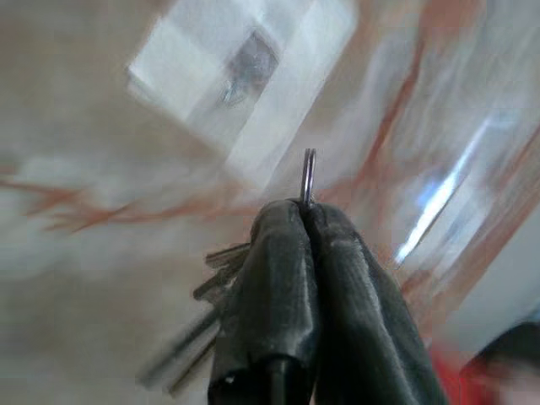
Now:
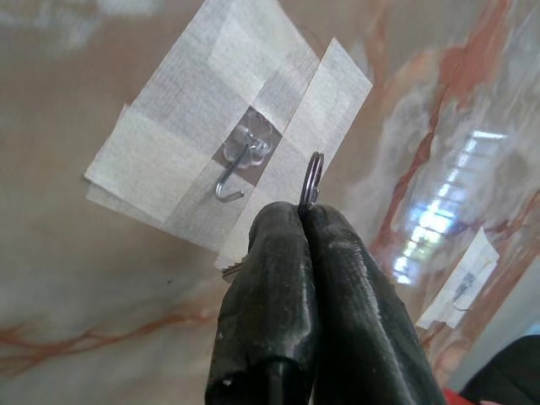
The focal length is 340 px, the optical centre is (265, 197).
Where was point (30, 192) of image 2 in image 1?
[88, 80]
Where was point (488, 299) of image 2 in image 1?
[474, 257]
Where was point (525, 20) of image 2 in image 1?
out of view
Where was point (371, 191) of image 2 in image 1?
[357, 124]
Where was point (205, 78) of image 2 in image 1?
[219, 2]
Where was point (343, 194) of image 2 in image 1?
[332, 122]
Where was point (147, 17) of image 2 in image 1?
out of view
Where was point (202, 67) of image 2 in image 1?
out of view
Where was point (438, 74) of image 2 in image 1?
[419, 21]
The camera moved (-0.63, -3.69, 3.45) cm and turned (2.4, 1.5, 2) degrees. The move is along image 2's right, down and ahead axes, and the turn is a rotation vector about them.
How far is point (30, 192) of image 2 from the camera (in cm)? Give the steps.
In image 1: (88, 80)
Lens distortion: small
Without the rotation = (88, 80) rotated by (-2.4, -1.5, -2) degrees = (75, 101)
Parallax in y = 101 - 192 = -91 px
Pixels from centre = 101 - 197 = -96 px
Depth = (focal length * move down - pixels from centre * move ahead) / parallax = (340 * (-3.69) - (-96) * 3.45) / (-91) = (-1254.6 - (-331.2)) / (-91) = -923.4 / (-91) = 10.1 cm
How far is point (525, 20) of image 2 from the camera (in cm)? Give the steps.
In image 1: out of view, so can't triangulate
Depth ≈ 20.2 cm
